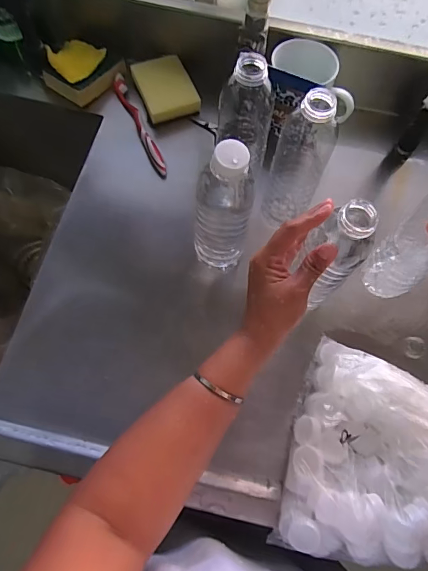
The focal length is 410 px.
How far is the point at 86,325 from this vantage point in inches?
20.13

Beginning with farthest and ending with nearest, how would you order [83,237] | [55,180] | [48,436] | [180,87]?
[55,180] → [180,87] → [83,237] → [48,436]

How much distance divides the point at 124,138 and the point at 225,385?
0.407 meters

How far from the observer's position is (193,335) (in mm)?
514

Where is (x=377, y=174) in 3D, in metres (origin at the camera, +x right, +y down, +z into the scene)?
(0.268, -0.182, 0.670)

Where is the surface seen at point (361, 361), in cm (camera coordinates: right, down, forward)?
(16.6, 8.6, 46.1)

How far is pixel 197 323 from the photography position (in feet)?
1.697

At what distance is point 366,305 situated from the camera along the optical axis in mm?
609

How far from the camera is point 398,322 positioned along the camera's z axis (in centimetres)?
53.1

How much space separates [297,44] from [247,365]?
441 mm

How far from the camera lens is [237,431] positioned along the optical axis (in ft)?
1.570

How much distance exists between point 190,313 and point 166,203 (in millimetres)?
165

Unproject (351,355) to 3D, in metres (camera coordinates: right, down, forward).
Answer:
(0.157, 0.080, 0.470)

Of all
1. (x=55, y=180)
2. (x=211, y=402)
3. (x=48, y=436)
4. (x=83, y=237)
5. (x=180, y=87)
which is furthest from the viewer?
(x=55, y=180)

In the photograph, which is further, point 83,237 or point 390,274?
point 83,237

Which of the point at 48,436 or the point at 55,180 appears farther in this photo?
the point at 55,180

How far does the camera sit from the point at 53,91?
0.634 meters

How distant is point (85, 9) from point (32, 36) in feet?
0.314

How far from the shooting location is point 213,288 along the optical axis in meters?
0.529

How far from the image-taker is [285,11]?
62.1 centimetres

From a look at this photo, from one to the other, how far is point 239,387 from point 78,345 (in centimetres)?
23.0

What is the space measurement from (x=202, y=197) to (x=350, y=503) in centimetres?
33.2

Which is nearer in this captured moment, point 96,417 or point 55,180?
point 96,417
